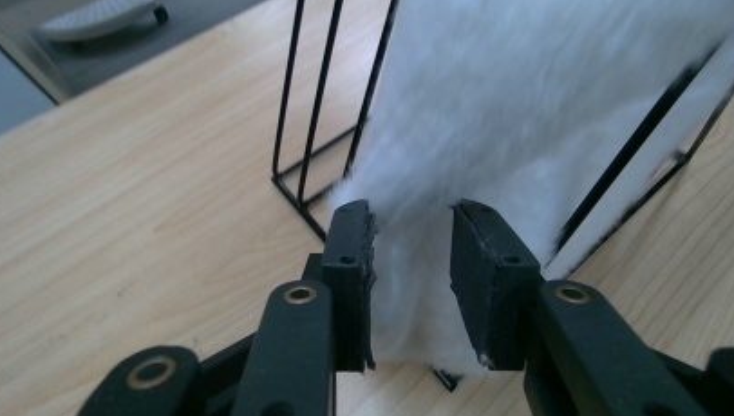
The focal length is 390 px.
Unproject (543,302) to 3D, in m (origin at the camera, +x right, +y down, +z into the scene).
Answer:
(0.031, 0.017, 0.068)

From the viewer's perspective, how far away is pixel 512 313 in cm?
7.6

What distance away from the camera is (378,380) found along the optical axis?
0.177 m

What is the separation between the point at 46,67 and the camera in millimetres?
1185

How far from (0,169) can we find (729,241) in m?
0.466

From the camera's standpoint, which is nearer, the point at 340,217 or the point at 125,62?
the point at 340,217

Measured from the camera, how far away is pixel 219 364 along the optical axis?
0.064 metres

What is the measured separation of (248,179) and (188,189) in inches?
1.58

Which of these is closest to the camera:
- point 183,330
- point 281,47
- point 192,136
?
point 183,330

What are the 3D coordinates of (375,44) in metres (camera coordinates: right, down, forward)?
(0.007, -0.135, 0.323)

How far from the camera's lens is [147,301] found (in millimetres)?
214

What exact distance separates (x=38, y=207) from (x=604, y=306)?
1.079 feet

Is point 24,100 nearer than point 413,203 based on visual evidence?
No

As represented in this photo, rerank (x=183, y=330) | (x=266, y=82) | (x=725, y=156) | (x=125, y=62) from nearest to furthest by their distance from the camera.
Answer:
(x=183, y=330)
(x=725, y=156)
(x=266, y=82)
(x=125, y=62)

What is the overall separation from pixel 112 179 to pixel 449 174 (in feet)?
0.832

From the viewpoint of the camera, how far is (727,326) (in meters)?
0.171

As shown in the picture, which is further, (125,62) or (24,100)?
(125,62)

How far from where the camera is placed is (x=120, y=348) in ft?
0.657

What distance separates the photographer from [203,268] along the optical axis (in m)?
0.221

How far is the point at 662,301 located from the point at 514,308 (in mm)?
154

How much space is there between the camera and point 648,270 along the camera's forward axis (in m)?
0.190

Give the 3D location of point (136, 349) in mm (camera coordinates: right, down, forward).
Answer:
(-117, 72, 199)

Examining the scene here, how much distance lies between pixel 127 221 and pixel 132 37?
1.628m
